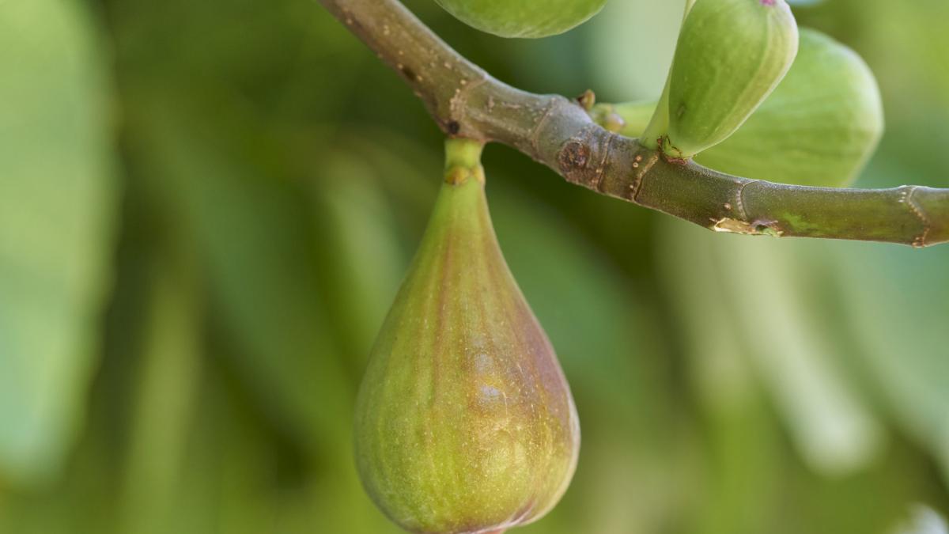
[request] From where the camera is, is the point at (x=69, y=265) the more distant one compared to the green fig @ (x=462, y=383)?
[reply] yes
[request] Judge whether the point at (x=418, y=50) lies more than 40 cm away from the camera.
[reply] no
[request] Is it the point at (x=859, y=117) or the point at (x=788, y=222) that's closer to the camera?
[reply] the point at (x=788, y=222)
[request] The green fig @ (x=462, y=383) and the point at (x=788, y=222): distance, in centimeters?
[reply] 7.0 cm
